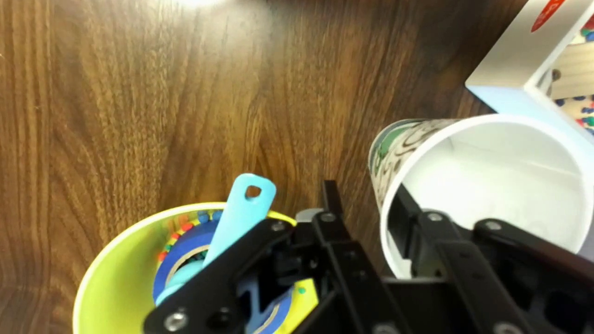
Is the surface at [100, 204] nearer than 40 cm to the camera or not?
Yes
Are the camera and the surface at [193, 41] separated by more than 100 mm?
Yes
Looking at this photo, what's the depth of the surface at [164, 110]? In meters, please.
0.236
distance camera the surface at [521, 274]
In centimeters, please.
10.9
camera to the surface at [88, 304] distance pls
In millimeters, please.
204
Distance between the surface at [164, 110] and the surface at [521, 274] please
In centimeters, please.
22.1
